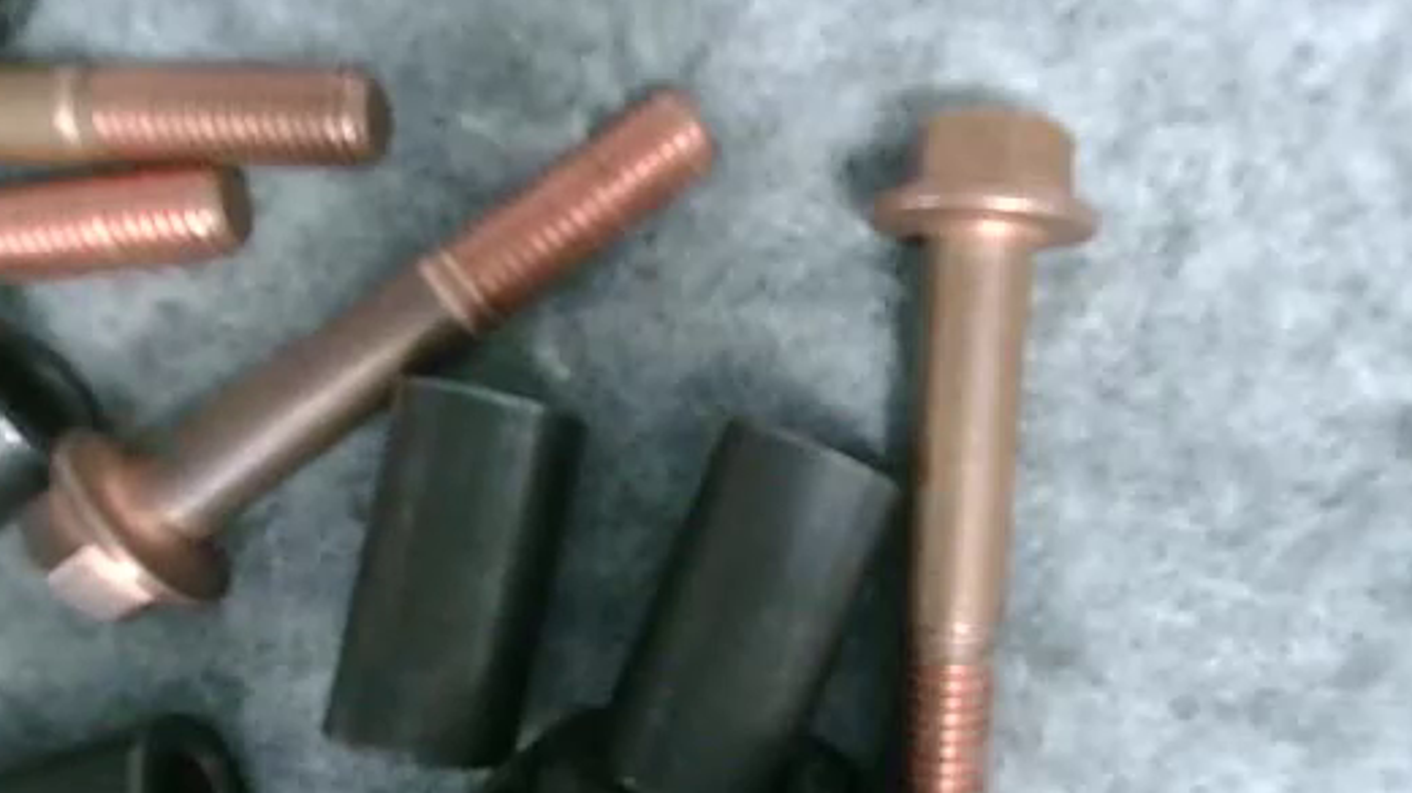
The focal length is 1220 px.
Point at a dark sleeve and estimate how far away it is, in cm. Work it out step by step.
Location: (761, 596)
Edges: (660, 590), (828, 660)
Size in pixels = sqrt((828 - 660)**2 + (660 - 590)**2) = 182 px
Physical size ~ 1.6 cm
Depth = focal length * physical size / size in pixels = 1220 * 1.6 / 182 = 10.7 cm
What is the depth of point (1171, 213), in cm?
12.1
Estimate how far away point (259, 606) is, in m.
0.130
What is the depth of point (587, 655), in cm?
12.7
